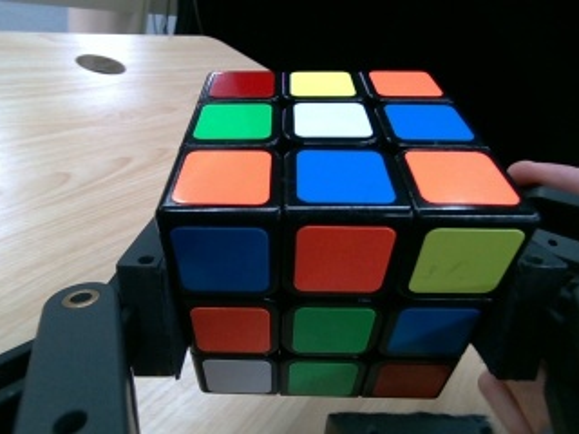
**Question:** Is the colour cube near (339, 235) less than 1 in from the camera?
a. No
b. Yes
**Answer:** a

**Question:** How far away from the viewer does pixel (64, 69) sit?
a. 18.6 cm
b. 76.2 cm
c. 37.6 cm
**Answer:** c

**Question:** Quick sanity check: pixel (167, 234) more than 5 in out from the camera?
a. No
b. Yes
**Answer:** a

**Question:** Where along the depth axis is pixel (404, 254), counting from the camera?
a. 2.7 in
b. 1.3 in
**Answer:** a

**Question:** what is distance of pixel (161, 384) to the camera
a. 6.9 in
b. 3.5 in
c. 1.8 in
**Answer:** a

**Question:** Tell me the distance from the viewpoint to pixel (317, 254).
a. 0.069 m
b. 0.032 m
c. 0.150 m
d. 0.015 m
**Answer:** a

